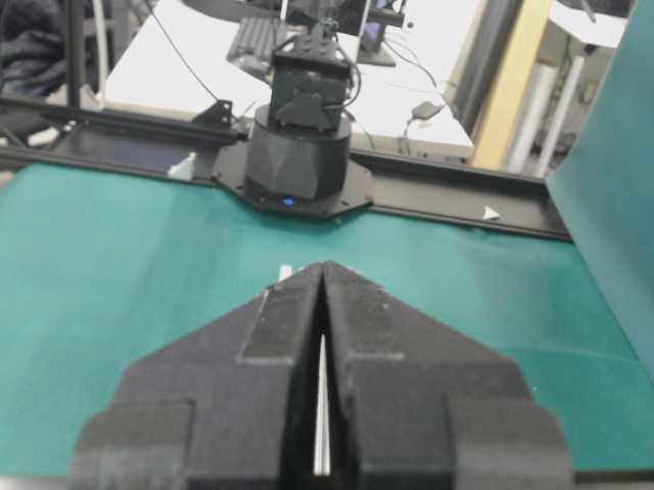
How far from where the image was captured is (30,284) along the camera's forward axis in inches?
20.23

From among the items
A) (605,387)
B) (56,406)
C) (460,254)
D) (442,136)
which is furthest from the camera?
(442,136)

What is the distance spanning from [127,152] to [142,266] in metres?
0.222

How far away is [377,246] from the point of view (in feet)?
2.148

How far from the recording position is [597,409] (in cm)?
50.7

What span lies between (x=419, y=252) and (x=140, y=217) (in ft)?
0.890

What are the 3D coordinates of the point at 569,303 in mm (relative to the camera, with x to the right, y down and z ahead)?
(235, 46, 630)

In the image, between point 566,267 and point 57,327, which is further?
point 566,267

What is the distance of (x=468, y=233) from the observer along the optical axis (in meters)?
0.713

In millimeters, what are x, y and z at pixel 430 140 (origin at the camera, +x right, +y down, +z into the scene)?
(166, -177, 1020)

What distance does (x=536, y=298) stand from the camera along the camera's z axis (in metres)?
0.627

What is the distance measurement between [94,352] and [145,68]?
0.692 m

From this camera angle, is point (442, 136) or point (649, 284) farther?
point (442, 136)

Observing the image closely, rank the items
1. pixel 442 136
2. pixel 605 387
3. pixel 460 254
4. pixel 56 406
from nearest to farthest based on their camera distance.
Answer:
pixel 56 406
pixel 605 387
pixel 460 254
pixel 442 136

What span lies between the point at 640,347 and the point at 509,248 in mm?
177

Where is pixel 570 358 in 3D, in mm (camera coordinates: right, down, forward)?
(208, 87, 556)

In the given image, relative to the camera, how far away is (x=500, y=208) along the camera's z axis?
0.778 meters

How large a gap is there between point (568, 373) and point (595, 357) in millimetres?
40

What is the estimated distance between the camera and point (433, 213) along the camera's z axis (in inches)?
28.86

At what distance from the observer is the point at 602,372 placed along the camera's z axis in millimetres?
547

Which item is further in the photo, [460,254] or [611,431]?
[460,254]

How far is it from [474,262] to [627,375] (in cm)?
17.7

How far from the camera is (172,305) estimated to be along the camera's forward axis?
20.40 inches
